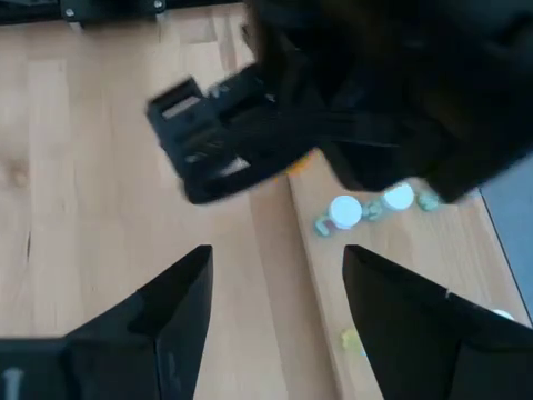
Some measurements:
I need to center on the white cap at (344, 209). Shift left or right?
right
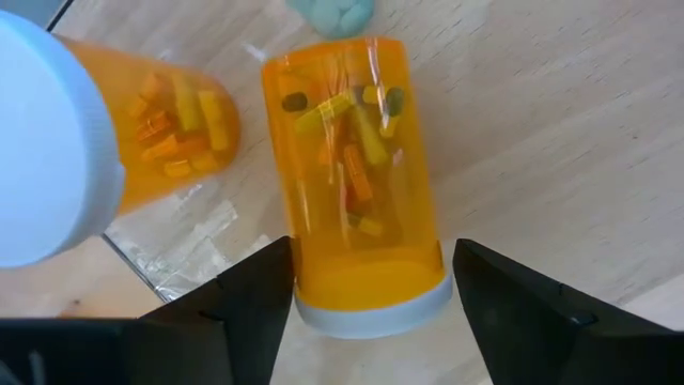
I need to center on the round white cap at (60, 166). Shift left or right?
left
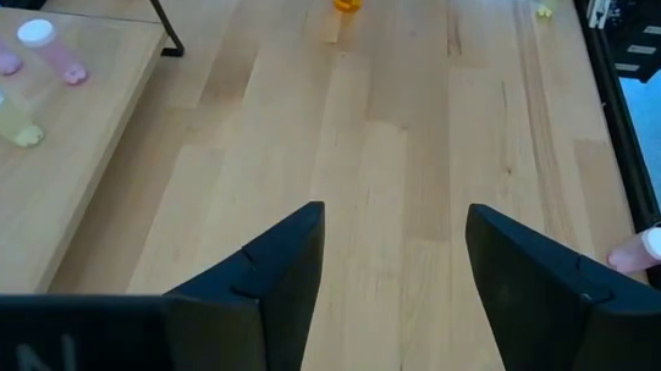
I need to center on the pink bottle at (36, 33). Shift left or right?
left
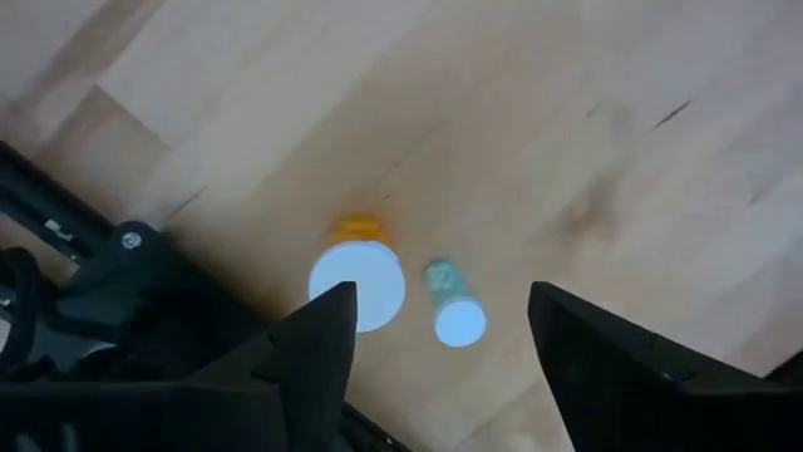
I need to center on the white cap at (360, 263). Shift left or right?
left
